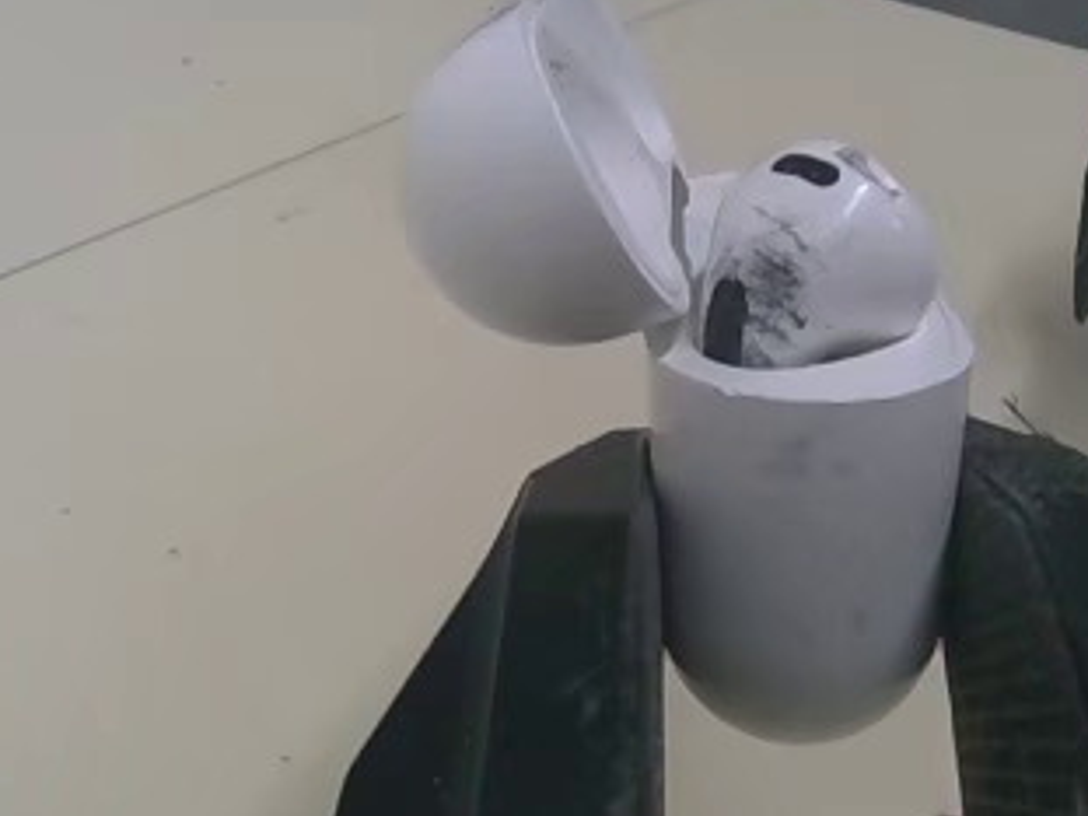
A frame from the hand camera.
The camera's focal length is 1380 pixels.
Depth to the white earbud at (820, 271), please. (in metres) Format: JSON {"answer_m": 0.078}
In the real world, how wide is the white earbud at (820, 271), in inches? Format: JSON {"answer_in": 0.5}
